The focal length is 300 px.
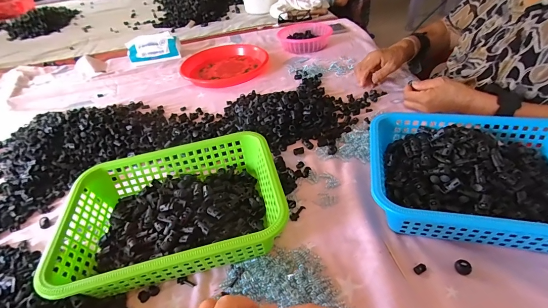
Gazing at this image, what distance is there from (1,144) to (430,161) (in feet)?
2.92

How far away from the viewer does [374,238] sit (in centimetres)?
40.4

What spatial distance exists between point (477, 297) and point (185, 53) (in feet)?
3.45

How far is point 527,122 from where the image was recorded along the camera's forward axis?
1.514 ft

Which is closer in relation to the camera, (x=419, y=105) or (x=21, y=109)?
(x=419, y=105)

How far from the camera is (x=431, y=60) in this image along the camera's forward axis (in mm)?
788

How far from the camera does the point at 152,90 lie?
84.0cm

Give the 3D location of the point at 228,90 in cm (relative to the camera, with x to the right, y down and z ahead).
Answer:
(-12.1, -16.9, 79.7)

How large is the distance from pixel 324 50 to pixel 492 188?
26.76 inches

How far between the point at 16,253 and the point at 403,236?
569 millimetres

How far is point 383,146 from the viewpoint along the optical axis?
0.52 metres

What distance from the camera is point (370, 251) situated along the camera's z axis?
389 millimetres

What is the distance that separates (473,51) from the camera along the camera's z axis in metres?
0.65

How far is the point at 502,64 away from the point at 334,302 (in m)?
0.56

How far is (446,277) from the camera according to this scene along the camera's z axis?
36.4 cm

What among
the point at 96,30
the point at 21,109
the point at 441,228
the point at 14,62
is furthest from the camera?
the point at 96,30

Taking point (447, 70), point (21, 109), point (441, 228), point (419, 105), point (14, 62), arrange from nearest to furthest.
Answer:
point (441, 228), point (419, 105), point (447, 70), point (21, 109), point (14, 62)

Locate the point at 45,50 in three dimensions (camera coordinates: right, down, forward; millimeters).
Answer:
(-891, -405, 1162)

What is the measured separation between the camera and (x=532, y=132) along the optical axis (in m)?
0.46

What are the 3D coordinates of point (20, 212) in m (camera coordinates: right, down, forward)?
(-0.438, 0.101, 0.515)

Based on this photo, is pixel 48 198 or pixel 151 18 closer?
pixel 48 198

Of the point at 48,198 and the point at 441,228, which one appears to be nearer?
the point at 441,228

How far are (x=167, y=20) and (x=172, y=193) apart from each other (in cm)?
112.1
